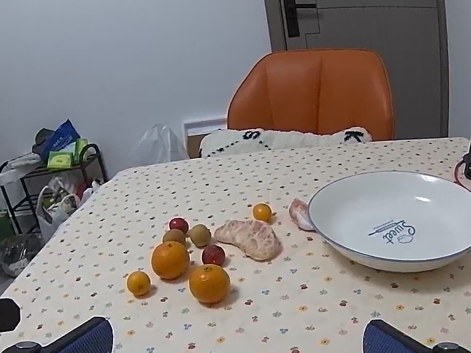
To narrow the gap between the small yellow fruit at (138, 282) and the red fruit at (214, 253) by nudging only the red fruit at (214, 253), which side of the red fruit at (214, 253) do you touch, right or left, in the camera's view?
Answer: right
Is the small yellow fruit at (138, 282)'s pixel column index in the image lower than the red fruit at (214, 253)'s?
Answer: yes
